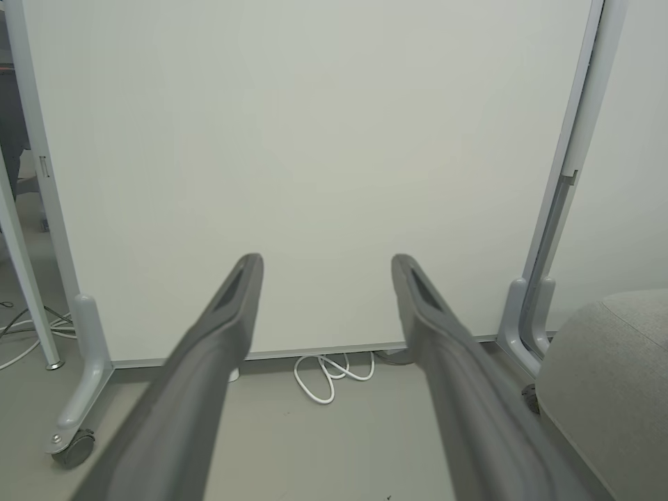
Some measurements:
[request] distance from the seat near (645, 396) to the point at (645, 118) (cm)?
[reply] 60.4cm
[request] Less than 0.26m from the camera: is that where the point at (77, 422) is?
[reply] no
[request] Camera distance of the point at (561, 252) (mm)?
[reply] 803mm
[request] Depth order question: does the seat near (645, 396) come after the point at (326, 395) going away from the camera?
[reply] no
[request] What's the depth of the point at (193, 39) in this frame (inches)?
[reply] 20.8in
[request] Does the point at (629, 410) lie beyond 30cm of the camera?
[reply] yes
